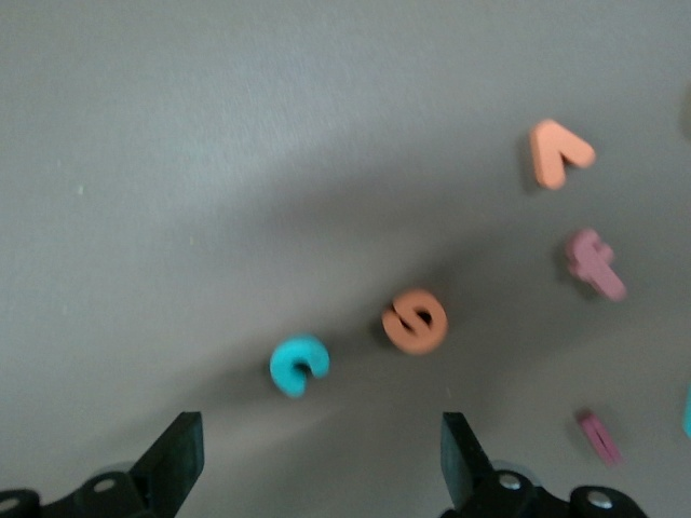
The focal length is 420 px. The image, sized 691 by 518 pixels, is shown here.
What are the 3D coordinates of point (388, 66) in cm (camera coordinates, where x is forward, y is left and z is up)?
(16.3, -1.5, 7.7)

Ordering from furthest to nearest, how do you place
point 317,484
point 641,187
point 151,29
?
1. point 317,484
2. point 641,187
3. point 151,29

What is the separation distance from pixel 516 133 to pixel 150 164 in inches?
5.86

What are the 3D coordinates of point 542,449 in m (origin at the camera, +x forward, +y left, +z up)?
(0.202, -0.094, -0.090)

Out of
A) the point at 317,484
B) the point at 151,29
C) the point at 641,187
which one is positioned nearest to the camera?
the point at 151,29

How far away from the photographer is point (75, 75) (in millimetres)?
159

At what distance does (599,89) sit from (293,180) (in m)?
0.130

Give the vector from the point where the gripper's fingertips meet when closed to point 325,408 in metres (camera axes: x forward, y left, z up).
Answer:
(0.028, 0.000, -0.005)

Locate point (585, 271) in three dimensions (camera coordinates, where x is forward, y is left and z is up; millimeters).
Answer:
(176, -101, -3)

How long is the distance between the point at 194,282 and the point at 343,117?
92mm

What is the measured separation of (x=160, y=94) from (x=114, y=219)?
0.054 meters

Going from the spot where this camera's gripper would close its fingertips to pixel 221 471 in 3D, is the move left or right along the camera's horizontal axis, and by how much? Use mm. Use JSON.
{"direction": "left", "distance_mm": 50}

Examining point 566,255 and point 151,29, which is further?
point 566,255

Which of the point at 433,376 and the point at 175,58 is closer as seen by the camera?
the point at 175,58

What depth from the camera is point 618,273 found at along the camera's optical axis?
18.4 centimetres

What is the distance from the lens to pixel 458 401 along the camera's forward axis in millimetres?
195

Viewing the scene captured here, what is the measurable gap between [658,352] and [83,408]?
26.6 centimetres

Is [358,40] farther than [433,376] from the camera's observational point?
No

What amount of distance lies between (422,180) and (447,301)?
0.054 metres

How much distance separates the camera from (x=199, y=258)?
176mm

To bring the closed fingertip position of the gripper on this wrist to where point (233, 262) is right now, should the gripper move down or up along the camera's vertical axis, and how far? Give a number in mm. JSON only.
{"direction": "up", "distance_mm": 63}

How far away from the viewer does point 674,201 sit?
179mm

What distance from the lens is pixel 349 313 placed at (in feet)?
0.602

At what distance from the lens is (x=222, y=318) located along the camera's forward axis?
18.2cm

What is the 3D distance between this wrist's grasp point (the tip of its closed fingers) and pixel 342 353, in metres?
0.033

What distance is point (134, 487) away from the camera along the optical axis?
10.4 cm

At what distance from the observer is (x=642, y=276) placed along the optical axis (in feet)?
0.608
